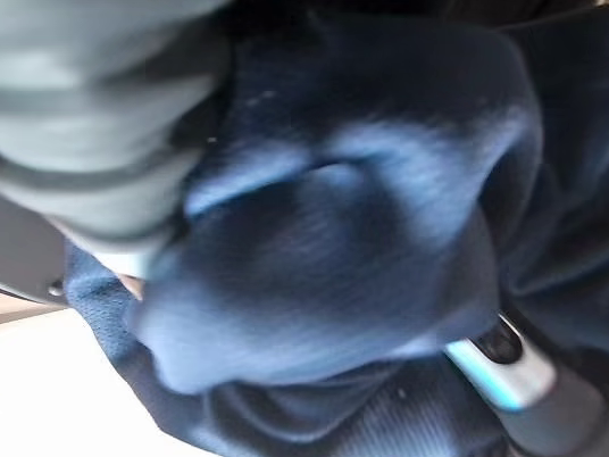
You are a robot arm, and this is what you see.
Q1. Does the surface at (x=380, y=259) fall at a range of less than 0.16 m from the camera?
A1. yes

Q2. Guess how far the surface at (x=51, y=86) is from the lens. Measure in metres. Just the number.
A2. 0.042

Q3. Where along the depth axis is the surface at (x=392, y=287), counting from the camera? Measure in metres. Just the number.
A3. 0.075

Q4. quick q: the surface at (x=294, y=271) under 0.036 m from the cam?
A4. no

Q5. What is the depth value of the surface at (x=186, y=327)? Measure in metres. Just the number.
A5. 0.069

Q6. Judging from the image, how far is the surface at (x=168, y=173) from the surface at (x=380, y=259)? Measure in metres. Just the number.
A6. 0.042

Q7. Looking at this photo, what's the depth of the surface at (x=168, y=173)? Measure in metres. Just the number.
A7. 0.060

